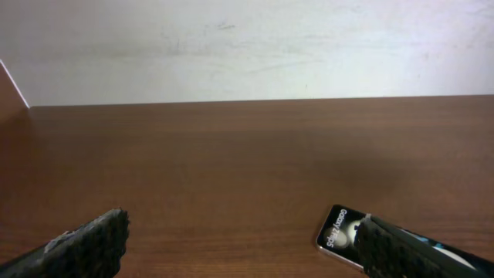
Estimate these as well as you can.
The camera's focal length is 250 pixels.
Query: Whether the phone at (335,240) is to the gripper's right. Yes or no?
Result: Yes.
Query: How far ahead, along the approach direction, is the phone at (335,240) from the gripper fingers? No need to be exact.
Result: Close to 12 cm.
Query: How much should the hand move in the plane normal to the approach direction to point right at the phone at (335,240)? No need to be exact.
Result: Shift 10 cm to the right and 14 cm down.
